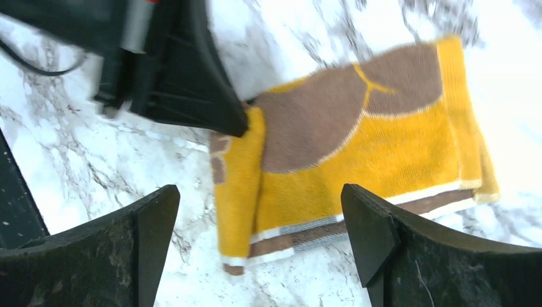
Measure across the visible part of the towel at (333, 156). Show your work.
Physical span ≈ 20.1 cm
Edge pixels: (214, 191), (474, 116)
Span in pixels = √((474 - 214)² + (191 - 116)²) = 271 px
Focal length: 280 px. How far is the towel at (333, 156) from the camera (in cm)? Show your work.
Distance = focal length · physical span / span in pixels = 280 · 20.1 / 271 = 20.8 cm
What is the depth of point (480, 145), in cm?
20.2
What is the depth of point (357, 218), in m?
0.126
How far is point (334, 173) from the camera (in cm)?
21.7
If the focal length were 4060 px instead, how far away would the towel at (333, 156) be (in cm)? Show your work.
Distance = focal length · physical span / span in pixels = 4060 · 20.1 / 271 = 301.1 cm
